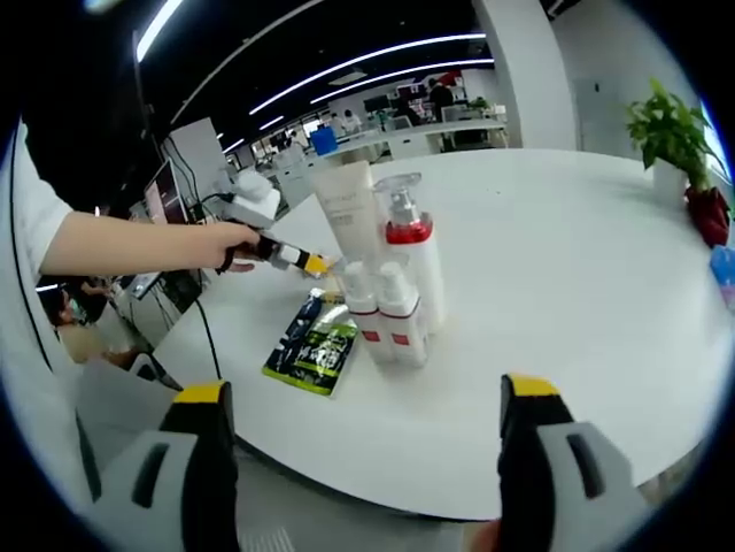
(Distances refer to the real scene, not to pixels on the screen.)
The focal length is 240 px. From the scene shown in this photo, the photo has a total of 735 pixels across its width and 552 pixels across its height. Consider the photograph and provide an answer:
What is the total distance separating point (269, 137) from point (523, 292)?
604.3 centimetres

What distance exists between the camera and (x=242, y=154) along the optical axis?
476.1 cm

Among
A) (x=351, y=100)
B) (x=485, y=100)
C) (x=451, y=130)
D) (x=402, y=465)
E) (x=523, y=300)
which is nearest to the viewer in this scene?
(x=402, y=465)

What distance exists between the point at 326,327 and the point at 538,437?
0.280m

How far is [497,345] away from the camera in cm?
21.2

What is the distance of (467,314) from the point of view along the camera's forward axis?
0.849 ft

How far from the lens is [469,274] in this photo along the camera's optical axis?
1.019 feet

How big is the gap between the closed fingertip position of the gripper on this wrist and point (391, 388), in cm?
10.6

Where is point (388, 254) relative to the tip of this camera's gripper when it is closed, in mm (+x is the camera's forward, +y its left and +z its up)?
(67, -7, 72)

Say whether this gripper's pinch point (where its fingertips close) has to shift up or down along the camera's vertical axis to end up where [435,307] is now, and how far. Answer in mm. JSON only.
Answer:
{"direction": "up", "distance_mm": 23}

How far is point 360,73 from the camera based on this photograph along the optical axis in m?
3.866

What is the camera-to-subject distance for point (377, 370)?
0.238 m

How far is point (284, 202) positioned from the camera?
3.647 metres

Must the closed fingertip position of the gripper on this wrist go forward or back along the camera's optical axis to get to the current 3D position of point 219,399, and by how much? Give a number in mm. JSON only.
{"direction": "back", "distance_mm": 53}

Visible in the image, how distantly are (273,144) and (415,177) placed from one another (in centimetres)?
587.9

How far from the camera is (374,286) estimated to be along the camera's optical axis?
0.185 meters

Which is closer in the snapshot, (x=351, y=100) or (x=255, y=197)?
(x=255, y=197)

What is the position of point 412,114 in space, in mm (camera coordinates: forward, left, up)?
(3388, -800, 2718)

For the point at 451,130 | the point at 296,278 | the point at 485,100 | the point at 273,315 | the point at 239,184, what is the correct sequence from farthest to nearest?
the point at 485,100 → the point at 451,130 → the point at 296,278 → the point at 273,315 → the point at 239,184

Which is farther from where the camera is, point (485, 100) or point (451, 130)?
point (485, 100)

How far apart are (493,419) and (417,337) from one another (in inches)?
4.04

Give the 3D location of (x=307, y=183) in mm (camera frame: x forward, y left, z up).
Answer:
(2713, 707, 1102)

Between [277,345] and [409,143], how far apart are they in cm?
229.8

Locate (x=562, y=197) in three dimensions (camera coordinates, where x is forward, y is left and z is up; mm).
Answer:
(396, -452, 178)

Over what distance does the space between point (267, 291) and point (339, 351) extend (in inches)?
9.53

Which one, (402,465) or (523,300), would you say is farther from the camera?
(523,300)

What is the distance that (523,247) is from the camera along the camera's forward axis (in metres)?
0.316
